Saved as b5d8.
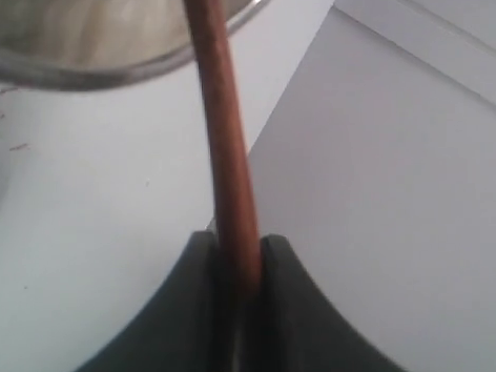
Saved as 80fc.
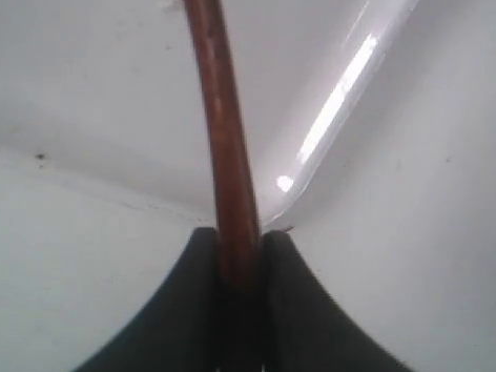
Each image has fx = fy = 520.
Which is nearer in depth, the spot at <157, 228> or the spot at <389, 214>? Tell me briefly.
The spot at <157, 228> is nearer.
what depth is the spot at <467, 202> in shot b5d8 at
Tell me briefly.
Estimated at 82.4 centimeters.
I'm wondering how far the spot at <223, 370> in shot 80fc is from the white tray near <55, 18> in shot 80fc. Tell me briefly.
My estimate is 11.2 centimeters.
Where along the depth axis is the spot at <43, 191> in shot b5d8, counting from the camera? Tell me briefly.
20.3 centimeters or so.
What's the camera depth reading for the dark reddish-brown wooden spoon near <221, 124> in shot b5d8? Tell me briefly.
Around 9.8 centimeters.
